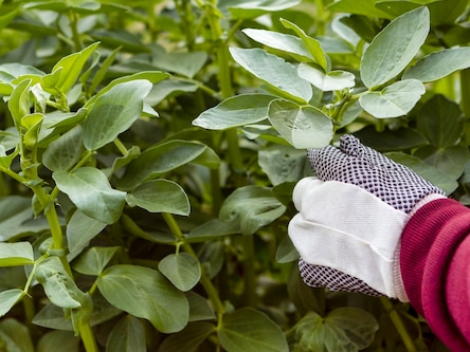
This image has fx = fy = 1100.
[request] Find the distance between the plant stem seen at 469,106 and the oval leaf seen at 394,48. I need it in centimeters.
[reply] Roughly 17.6 centimeters.
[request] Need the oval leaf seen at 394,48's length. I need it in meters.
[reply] Approximately 0.069 meters.
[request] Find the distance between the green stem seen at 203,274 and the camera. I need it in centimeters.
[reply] I'd say 89.9 centimeters.
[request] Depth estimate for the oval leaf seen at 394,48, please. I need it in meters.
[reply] That's 0.777 meters.
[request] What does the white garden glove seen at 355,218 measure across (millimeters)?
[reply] About 102 millimeters, judging by the image.
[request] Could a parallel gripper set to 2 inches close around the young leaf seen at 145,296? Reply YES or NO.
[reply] YES
